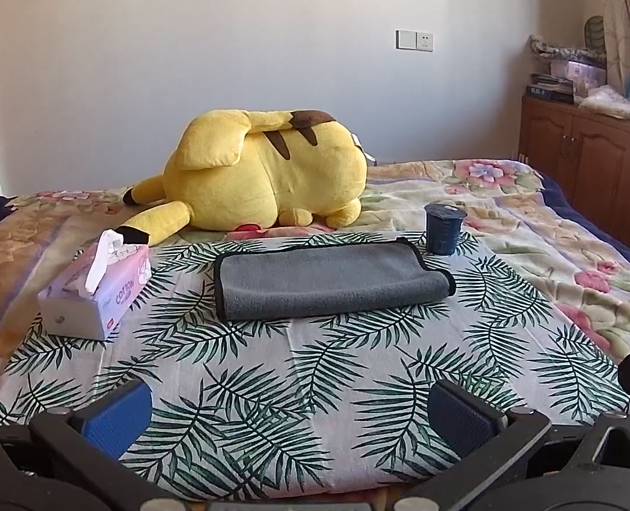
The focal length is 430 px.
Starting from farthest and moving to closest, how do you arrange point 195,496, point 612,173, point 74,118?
point 74,118
point 612,173
point 195,496

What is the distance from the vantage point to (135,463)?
11.34 inches

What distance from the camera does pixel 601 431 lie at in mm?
76

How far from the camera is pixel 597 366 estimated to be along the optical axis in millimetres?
402

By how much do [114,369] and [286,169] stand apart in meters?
0.50

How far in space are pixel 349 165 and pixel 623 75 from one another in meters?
1.54

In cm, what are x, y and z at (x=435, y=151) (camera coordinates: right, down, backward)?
(55.9, -48.7, -190.4)

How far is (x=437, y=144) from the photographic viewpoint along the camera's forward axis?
1.89m

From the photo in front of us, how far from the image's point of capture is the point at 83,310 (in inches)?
16.53

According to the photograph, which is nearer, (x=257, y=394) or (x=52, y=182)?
(x=257, y=394)

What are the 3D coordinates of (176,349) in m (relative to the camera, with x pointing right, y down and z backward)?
(-0.141, 0.096, -0.417)

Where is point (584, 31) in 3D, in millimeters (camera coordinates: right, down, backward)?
(1422, -1198, -1697)

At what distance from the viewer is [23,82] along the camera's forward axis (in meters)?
1.44

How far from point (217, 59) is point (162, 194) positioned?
978 mm

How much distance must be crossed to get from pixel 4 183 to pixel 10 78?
0.50 metres

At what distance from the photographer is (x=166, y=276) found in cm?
57.7

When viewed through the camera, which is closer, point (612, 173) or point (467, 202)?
point (467, 202)

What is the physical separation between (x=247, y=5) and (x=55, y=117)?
938 millimetres

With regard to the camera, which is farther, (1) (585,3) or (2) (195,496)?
(1) (585,3)

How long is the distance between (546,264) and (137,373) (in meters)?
0.67

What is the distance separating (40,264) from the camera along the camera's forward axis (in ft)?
2.02

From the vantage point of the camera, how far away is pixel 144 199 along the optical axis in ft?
2.90

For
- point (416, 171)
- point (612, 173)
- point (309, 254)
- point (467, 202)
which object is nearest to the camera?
point (309, 254)
